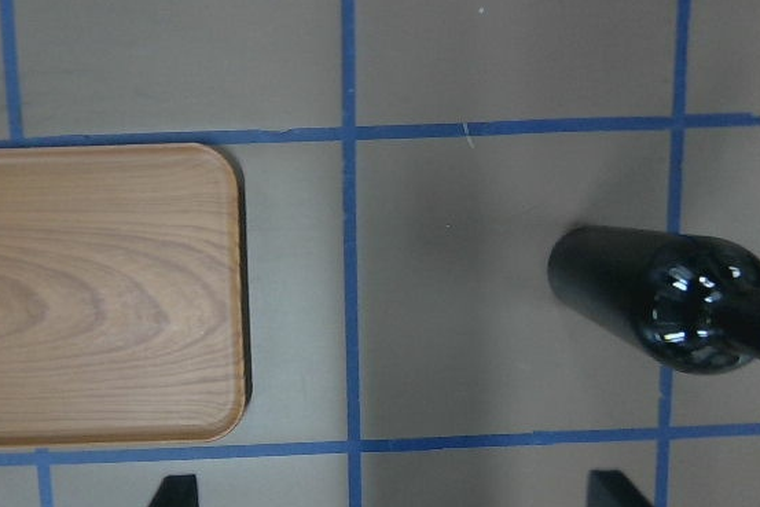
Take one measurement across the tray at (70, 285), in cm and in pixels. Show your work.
True size ≈ 22.5 cm
Edge pixels: (64, 148), (72, 442)
Size in pixels = √((72 − 64)² + (442 − 148)²) = 294 px
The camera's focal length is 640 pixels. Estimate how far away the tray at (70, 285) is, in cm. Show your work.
Depth = focal length × true size / size in pixels = 640 × 22.5 / 294 = 49.0 cm
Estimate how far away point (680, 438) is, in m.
0.50
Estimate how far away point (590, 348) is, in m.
0.49
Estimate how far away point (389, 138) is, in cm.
47.0
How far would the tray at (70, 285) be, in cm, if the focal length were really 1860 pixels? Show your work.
Depth = focal length × true size / size in pixels = 1860 × 22.5 / 294 = 142.3 cm
